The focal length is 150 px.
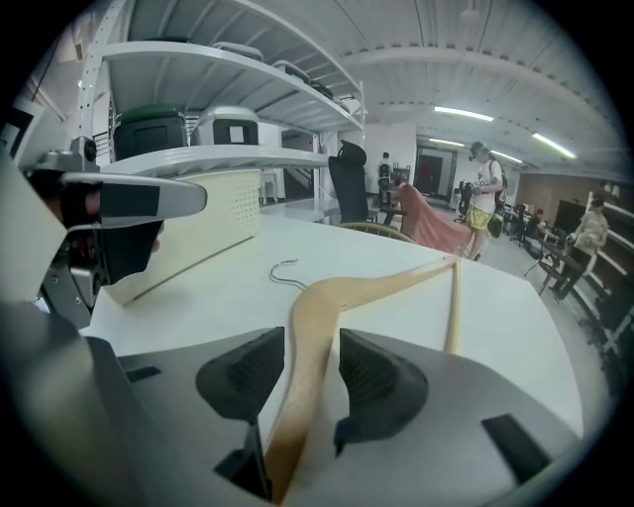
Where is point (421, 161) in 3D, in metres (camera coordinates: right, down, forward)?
(3.650, -3.213, 3.950)

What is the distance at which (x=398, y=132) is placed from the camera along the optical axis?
3.309 m

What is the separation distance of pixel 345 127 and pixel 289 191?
2.835m

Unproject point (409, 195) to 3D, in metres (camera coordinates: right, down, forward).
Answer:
(0.824, -0.524, 1.115)

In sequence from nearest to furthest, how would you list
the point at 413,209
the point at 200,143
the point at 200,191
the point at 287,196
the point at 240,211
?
1. the point at 200,191
2. the point at 240,211
3. the point at 200,143
4. the point at 413,209
5. the point at 287,196

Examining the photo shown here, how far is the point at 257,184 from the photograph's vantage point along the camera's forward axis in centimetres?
28.9

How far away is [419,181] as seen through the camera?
14.140 feet

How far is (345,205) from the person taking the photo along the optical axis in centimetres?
98.7

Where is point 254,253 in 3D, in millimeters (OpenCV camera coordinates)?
(-112, -4, 267)

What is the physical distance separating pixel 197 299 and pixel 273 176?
12.417ft

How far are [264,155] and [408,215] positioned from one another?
1257 millimetres

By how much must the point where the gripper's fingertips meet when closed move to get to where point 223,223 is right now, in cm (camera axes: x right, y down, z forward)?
(-16.7, -11.6, 15.1)

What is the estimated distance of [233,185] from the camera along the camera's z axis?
244mm

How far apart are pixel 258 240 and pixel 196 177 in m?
0.175

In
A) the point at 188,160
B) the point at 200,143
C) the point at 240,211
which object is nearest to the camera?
the point at 240,211

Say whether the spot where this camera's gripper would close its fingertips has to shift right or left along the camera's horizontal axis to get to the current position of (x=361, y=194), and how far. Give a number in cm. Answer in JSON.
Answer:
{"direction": "right", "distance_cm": 38.5}

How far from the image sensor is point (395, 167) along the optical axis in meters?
3.856

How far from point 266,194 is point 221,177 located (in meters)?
3.815

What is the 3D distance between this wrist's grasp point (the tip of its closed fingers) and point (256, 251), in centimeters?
21.1

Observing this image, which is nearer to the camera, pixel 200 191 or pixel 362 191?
pixel 200 191

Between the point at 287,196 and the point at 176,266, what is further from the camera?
the point at 287,196

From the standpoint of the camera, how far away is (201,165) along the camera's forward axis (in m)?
0.499

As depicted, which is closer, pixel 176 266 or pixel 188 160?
pixel 176 266

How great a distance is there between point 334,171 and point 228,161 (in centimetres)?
61.3

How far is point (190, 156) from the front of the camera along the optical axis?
334 mm

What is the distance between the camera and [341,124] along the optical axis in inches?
45.19
